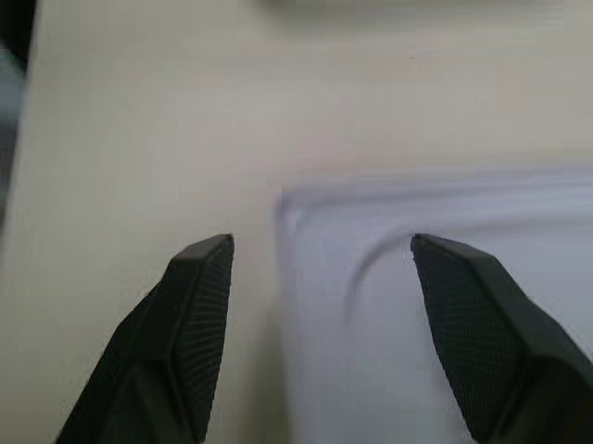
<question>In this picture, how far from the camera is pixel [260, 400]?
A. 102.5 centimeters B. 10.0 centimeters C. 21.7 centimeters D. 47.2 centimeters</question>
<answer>B</answer>
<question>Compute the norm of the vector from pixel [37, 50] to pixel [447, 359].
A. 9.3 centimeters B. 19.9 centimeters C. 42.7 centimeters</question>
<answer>B</answer>
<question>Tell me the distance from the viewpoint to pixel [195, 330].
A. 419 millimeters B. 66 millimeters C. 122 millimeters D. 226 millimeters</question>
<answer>B</answer>
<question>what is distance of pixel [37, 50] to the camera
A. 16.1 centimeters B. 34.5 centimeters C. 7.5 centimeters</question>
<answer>A</answer>
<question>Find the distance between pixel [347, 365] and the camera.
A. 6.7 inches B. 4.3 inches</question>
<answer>B</answer>
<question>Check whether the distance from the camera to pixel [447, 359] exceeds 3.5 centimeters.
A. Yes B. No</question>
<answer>A</answer>
